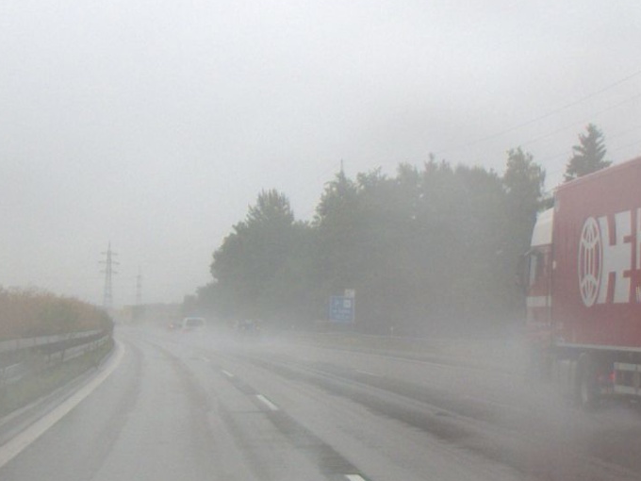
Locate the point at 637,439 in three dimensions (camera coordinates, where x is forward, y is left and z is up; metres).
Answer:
(25.45, -5.23, -3.14)

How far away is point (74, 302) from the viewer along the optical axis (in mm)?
45913

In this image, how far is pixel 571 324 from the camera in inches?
1114

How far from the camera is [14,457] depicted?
17184 mm

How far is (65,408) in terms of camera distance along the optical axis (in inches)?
1066

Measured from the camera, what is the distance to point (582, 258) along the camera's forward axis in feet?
90.1

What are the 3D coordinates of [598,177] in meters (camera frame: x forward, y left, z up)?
(26.64, -4.77, 1.02)

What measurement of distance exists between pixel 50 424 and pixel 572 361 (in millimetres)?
10006

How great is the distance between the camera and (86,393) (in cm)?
3297

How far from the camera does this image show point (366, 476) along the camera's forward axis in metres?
15.3

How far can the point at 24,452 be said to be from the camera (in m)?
18.2

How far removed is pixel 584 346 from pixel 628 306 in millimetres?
2711

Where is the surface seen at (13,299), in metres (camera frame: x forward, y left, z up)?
(36.16, 7.37, -1.34)

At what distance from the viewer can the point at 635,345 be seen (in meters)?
24.2
